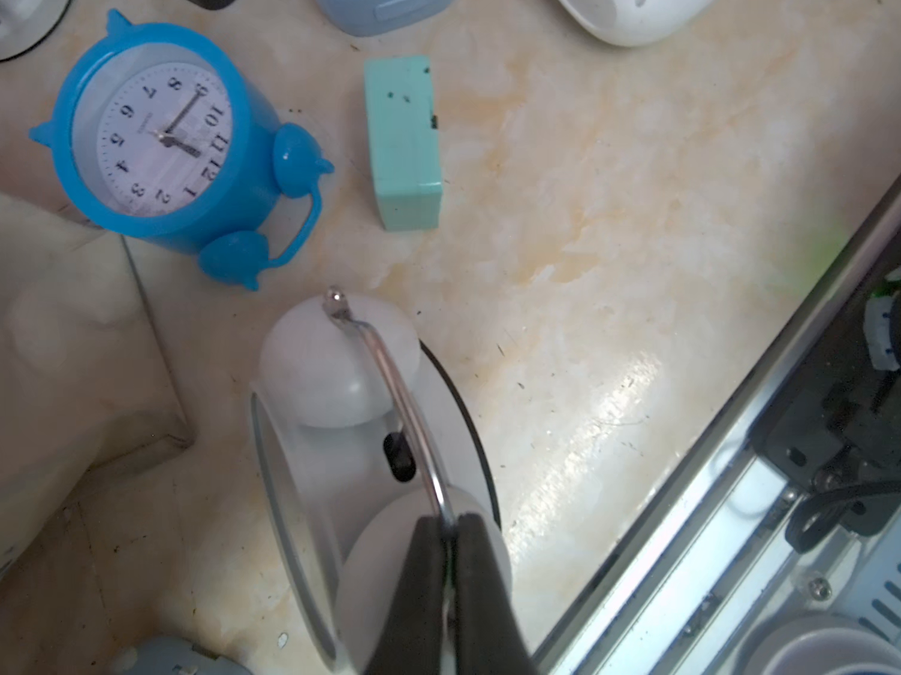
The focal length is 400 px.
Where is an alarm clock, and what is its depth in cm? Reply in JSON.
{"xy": [178, 157], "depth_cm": 21.6}
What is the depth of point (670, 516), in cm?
21.7
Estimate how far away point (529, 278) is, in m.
0.229
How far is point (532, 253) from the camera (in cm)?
23.0
